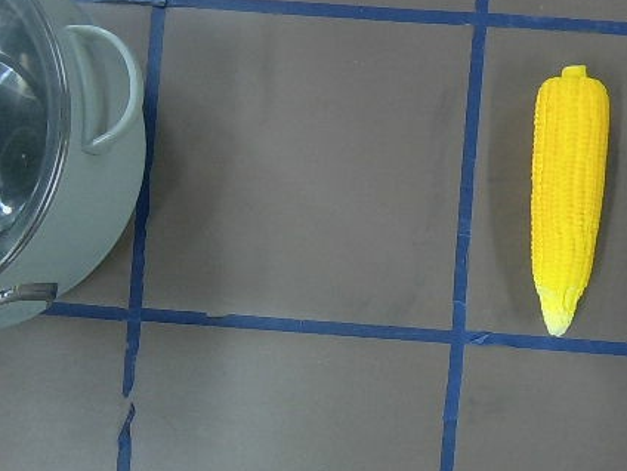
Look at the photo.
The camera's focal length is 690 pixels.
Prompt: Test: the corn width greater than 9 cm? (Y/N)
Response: N

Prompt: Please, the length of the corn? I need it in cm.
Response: about 18.8 cm

